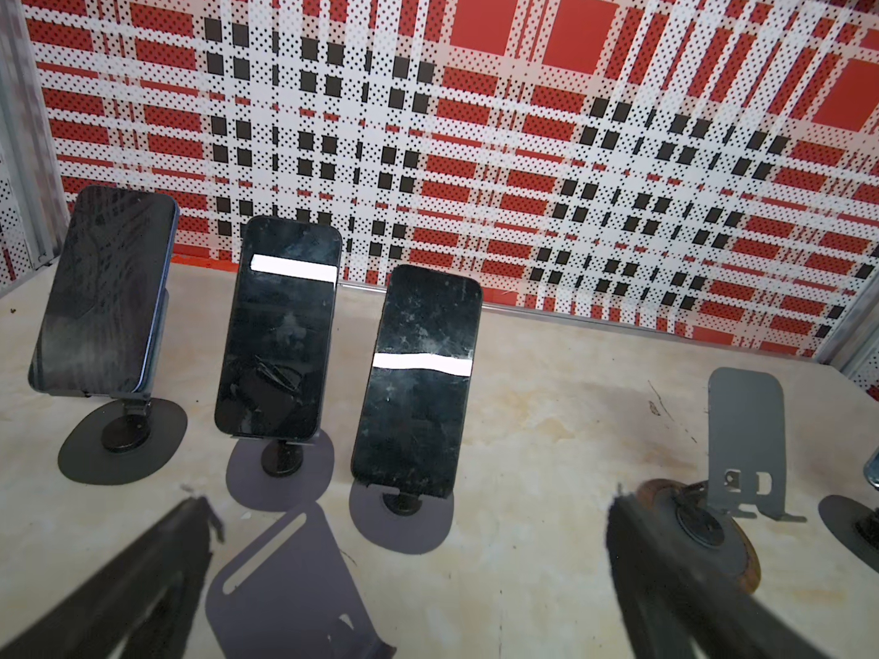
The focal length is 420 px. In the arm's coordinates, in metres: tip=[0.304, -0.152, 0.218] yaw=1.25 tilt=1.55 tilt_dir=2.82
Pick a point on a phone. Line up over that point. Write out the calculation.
Phone: at (286, 279)
Spot straight below the gripper: below the image
Offset right in the image ≈ -0.076 m
Offset up in the image ≈ 0.212 m
Image right, in the arm's axes = (cos(yaw), sin(yaw)) = (cos(1.25), sin(1.25)) = (0.315, 0.949)
Image up, in the arm's axes = (-sin(yaw), cos(yaw)) = (-0.949, 0.315)
Move = offset right * image right + offset up * image up = -0.076 * (0.315, 0.949) + 0.212 * (-0.949, 0.315) = (-0.225, -0.005) m
Target = tip + move = (0.304, -0.152) + (-0.225, -0.005) = (0.079, -0.157) m
Distance to move = sqrt((-0.225)^2 + (-0.005)^2) = 0.225 m
Lined up before the move (within 0.02 m)? 0.225 >= 0.02, so no
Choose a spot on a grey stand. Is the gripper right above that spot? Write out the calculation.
Grey stand: at (414, 534)
Spot straight below the gripper: below the image
Offset right in the image ≈ 0.046 m
Offset up in the image ≈ 0.135 m
Image right, in the arm's axes = (cos(yaw), sin(yaw)) = (cos(1.25), sin(1.25)) = (0.315, 0.949)
Image up, in the arm's axes = (-sin(yaw), cos(yaw)) = (-0.949, 0.315)
Move = offset right * image right + offset up * image up = 0.046 * (0.315, 0.949) + 0.135 * (-0.949, 0.315) = (-0.114, 0.086) m
Target = tip + move = (0.304, -0.152) + (-0.114, 0.086) = (0.190, -0.066) m
Distance to move = sqrt((-0.114)^2 + 0.086^2) = 0.143 m
Lined up (within 0.02 m)? 0.143 >= 0.02, so no
